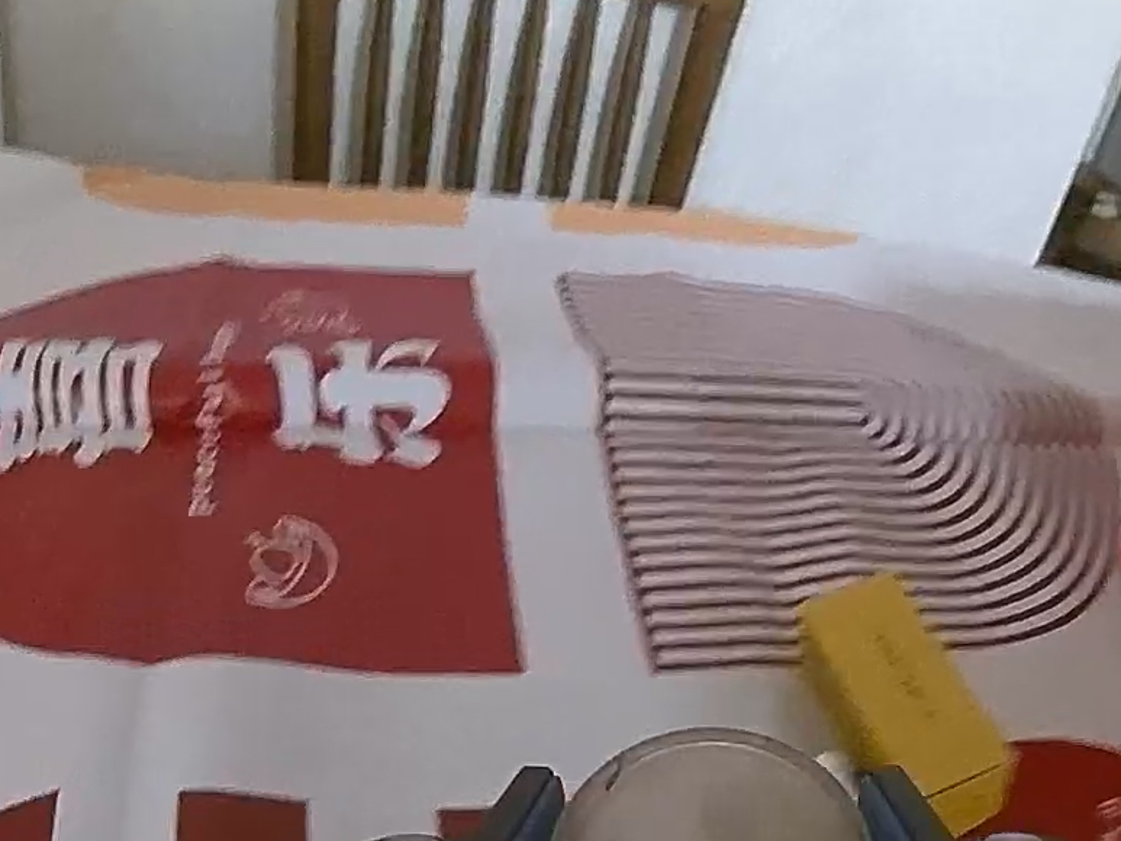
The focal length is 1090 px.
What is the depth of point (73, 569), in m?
0.28
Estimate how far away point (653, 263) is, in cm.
48.4
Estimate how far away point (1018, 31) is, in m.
1.18
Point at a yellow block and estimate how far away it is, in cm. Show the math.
Pixel: (886, 680)
Edge pixels: (844, 743), (958, 670)
Size in the image = √((958 - 844)² + (743 - 670)²) = 135 px
True size ≈ 3.6 cm
Depth = focal length · true size / size in the image = 1090 · 3.6 / 135 = 29.1 cm
